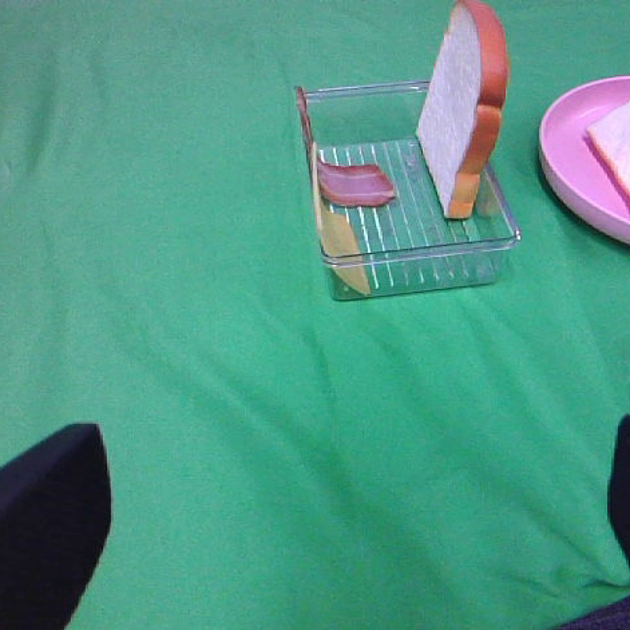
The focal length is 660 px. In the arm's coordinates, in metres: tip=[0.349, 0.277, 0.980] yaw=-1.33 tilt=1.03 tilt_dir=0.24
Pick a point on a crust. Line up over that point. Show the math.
Crust: at (490, 32)
Where the gripper would land: below the picture
Gap right in the picture ≈ 0.089 m
Gap up in the picture ≈ 0.352 m
Picture right, in the arm's axes = (cos(yaw), sin(yaw)) = (cos(-1.33), sin(-1.33)) = (0.238, -0.971)
Picture up, in the arm's axes = (-sin(yaw), cos(yaw)) = (0.971, 0.238)
Move = gap right × picture right + gap up × picture up = 0.089 × (0.238, -0.971) + 0.352 × (0.971, 0.238) = (0.363, -0.003) m
Target = tip + move = (0.349, 0.277) + (0.363, -0.003) = (0.712, 0.274) m
Length of the move = √(0.363² + (-0.003)²) = 0.363 m
Lined up before the move (within 0.02 m)? 0.363 ≥ 0.02, so no
